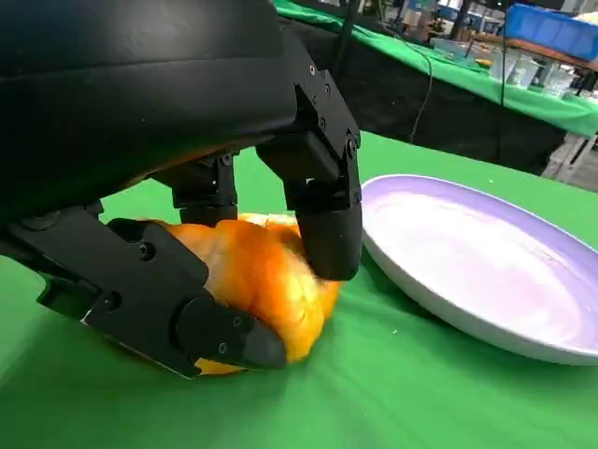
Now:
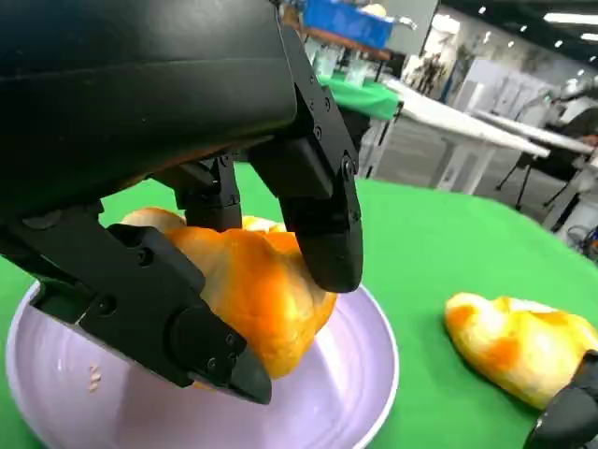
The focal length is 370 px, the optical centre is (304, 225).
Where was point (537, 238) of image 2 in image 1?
out of view
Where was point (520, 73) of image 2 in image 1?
out of view
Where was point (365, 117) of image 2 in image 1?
[562, 131]
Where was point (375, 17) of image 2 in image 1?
[590, 26]
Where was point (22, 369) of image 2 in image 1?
[368, 236]
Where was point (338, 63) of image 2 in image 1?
[538, 74]
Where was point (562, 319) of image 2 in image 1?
out of view
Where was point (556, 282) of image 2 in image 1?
out of view
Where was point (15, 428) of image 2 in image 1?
[358, 275]
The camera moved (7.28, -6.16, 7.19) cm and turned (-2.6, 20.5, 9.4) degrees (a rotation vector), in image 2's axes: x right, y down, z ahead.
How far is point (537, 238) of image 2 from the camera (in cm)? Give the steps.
In image 1: out of view, so can't triangulate
Depth by eye ≈ 53.2 cm
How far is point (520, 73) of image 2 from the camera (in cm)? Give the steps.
In image 1: out of view, so can't triangulate
Depth by eye ≈ 526.9 cm
